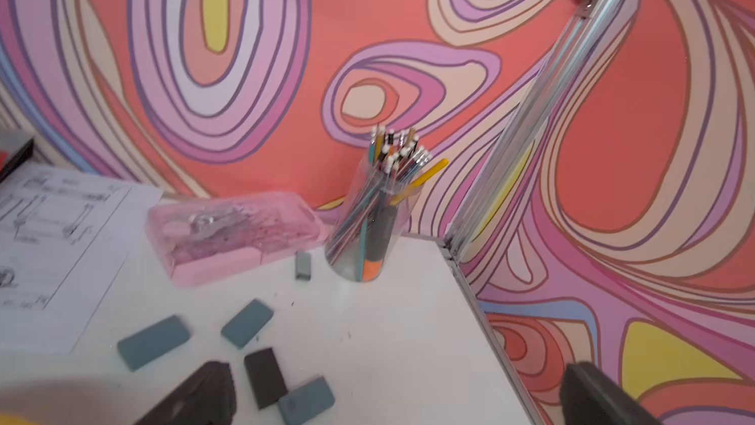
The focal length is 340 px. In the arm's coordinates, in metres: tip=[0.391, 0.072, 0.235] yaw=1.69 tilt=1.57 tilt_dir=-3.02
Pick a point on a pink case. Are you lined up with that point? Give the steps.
Pink case: at (235, 232)
Where the gripper would land, going straight down: below the picture
Gap right in the picture ≈ -0.132 m
Gap up in the picture ≈ 0.278 m
Picture right, in the arm's axes = (cos(yaw), sin(yaw)) = (cos(1.69), sin(1.69)) = (-0.119, 0.993)
Picture up, in the arm's axes = (-sin(yaw), cos(yaw)) = (-0.993, -0.119)
Move = gap right × picture right + gap up × picture up = -0.132 × (-0.119, 0.993) + 0.278 × (-0.993, -0.119) = (-0.260, -0.164) m
New position = tip + move = (0.391, 0.072) + (-0.260, -0.164) = (0.131, -0.092) m
Length of the move = √((-0.260)² + (-0.164)²) = 0.307 m
Lined up (within 0.02 m)? 0.307 ≥ 0.02, so no
